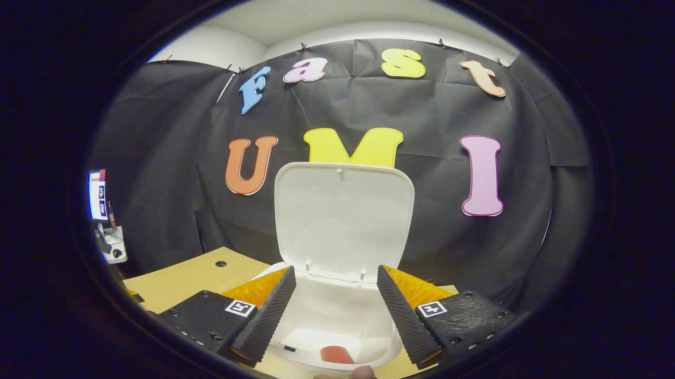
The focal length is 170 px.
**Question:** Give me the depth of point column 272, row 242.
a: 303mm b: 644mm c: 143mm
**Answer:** b: 644mm

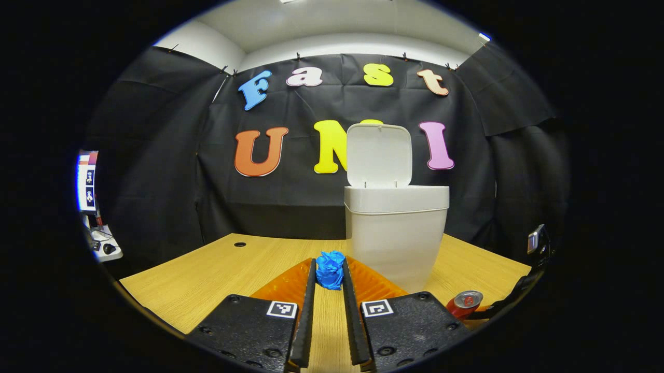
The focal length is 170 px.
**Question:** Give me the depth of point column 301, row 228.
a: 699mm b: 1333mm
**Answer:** a: 699mm

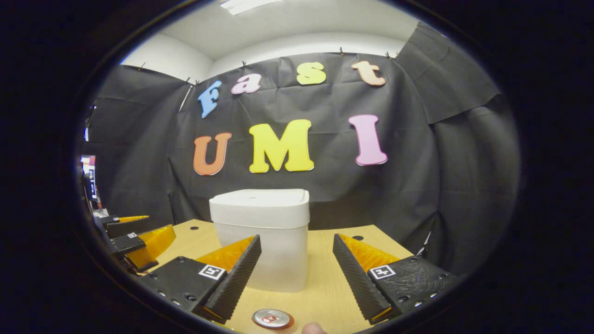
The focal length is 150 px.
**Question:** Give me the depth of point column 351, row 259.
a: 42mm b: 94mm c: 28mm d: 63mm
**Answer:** b: 94mm

